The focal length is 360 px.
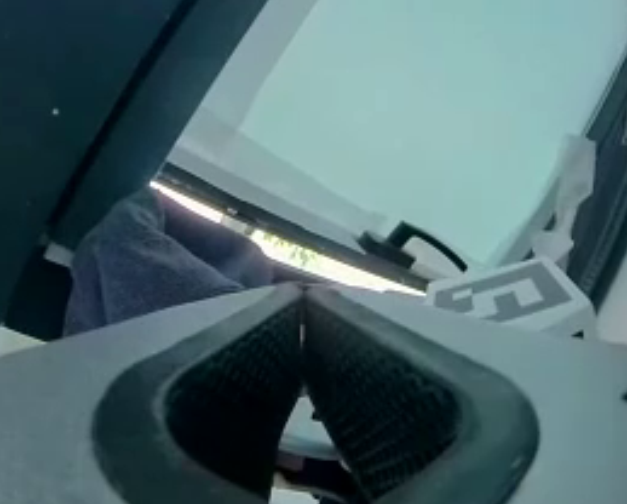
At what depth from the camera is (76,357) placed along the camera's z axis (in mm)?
75

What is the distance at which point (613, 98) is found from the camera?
2.078 ft

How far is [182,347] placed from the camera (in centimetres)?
8.4

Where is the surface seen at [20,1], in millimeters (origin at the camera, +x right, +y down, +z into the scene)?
(-108, -80, 86)

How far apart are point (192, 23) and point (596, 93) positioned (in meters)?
0.867

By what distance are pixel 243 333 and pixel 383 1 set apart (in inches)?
16.10

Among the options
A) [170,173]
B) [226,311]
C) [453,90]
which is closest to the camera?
[226,311]

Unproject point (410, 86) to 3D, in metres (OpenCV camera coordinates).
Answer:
(0.131, -0.209, 0.435)

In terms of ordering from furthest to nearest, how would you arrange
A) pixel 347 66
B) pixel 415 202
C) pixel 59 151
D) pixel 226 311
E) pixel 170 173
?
pixel 415 202 > pixel 347 66 > pixel 170 173 > pixel 59 151 > pixel 226 311

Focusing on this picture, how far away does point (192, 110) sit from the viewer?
6.46 inches

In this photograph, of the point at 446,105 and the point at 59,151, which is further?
the point at 446,105

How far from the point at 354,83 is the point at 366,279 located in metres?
0.288

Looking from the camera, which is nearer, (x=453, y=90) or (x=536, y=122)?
(x=453, y=90)

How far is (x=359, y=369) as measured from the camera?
0.322ft

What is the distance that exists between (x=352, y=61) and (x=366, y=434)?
1.268 ft

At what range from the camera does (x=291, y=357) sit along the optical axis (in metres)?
0.116

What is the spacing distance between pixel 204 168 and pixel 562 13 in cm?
64.1

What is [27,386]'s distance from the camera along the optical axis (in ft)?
0.207

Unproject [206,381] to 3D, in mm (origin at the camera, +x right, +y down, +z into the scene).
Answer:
(-22, 29, 81)

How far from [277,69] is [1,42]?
0.298 meters

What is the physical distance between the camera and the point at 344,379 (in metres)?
0.105

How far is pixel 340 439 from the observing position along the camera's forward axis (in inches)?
4.56

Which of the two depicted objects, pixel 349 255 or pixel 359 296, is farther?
pixel 349 255
